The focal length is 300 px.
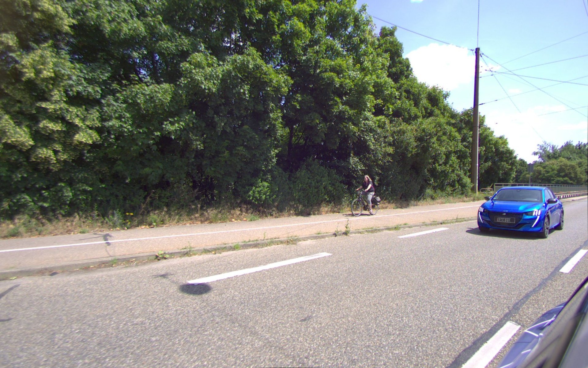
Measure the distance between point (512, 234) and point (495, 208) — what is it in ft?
2.72

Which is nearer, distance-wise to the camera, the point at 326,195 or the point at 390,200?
the point at 326,195

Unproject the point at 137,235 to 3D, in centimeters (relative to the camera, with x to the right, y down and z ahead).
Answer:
(-384, 133, 761)

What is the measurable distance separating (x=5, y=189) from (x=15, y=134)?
1550mm

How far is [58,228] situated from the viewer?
308 inches

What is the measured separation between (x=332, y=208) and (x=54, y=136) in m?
10.1

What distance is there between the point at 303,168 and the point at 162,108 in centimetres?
815

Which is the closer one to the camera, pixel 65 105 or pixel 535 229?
pixel 65 105

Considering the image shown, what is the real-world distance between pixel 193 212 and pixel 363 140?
8.79 meters

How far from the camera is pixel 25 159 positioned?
807 centimetres

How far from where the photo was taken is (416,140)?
16800mm

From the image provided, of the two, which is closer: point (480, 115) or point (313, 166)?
point (313, 166)

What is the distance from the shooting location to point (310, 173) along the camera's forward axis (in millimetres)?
13093

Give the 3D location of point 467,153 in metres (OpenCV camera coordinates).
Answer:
(14.91, -2.19, 25.50)

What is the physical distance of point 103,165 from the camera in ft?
30.2

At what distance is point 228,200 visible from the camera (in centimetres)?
1124

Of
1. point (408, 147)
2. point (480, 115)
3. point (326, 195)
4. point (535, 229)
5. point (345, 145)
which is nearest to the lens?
point (535, 229)

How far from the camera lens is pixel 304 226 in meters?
9.53

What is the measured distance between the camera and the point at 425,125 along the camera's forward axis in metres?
16.7

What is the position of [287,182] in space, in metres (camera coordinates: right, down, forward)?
(-0.12, 0.08, 12.35)

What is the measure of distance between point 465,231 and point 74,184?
11.7 meters

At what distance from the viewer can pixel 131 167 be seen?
9.29m

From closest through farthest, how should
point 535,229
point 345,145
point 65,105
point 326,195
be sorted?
point 65,105 < point 535,229 < point 326,195 < point 345,145
